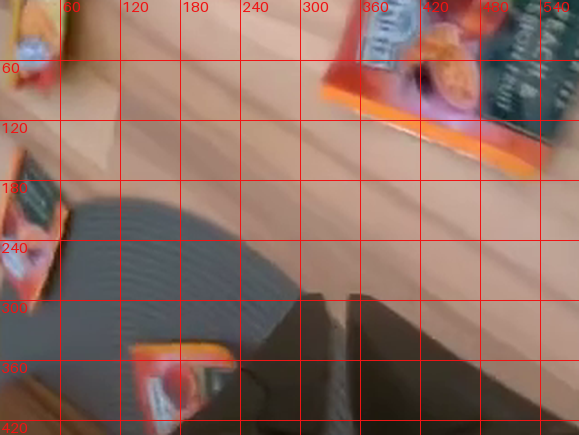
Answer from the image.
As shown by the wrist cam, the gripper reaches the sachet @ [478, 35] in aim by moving up.
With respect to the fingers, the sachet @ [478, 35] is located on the right.
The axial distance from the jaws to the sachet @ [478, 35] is 8 cm.
